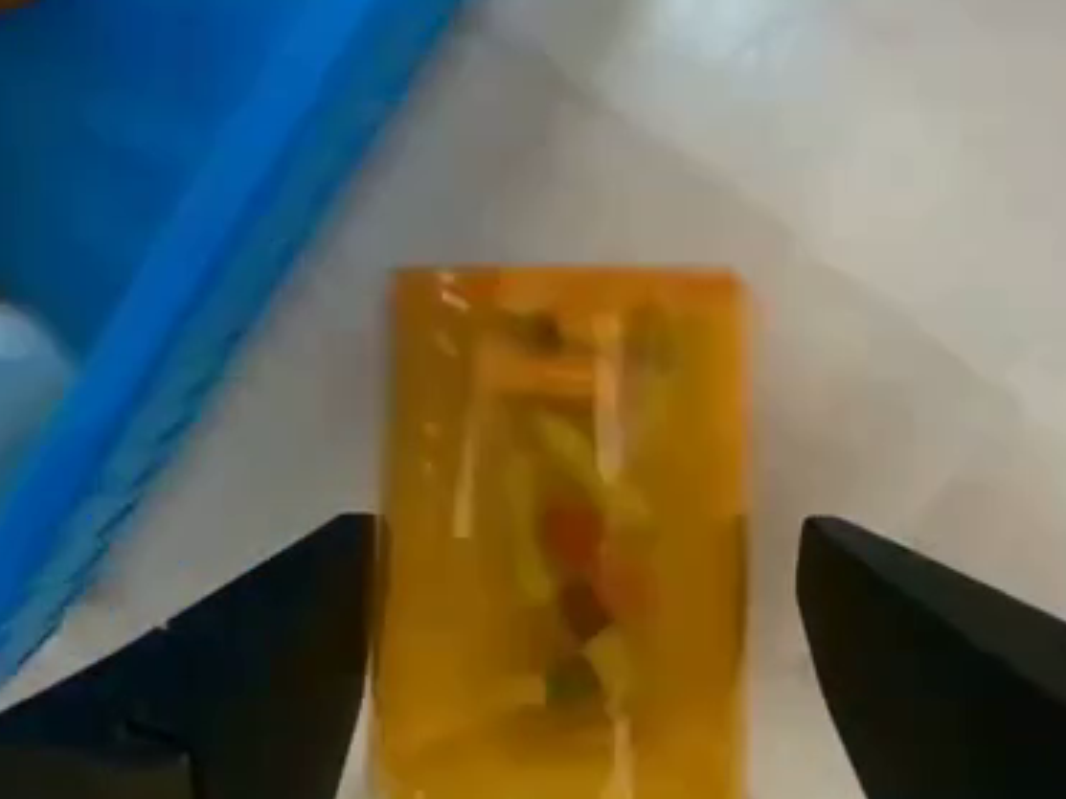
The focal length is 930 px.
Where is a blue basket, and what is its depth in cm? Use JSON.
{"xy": [113, 139], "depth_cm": 12.6}
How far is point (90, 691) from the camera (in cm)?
6.5
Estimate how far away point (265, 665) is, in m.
0.071
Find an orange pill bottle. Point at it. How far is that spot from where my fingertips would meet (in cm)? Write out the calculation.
Where the fingertips would meet: at (592, 549), depth ≈ 10.9 cm
Orange pill bottle: at (561, 734), depth ≈ 9.4 cm
Forward = object depth - fingertip depth = 9.4 - 10.9 = -1.5 cm
Right of the fingertips ≈ -0.5 cm
Down from the fingertips ≈ 1.6 cm
Total distance = √(forward² + right² + down²) = √((-1.5)² + (-0.5)² + 1.6²) = 2.2 cm
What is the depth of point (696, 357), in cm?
9.8
